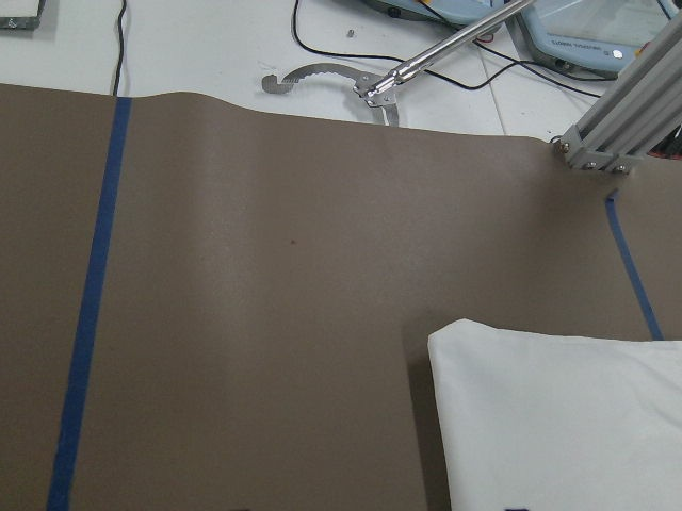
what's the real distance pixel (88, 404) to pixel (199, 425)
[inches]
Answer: 2.3 in or so.
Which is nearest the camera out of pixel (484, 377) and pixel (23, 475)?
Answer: The closer one is pixel (23, 475).
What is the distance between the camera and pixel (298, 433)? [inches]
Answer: About 11.0 in from the camera.
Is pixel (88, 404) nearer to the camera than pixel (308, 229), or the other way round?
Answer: Pixel (88, 404) is closest.
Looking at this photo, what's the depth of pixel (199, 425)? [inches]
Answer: Close to 10.6 in.
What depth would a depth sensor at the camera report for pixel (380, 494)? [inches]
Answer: Maybe 10.8 in.
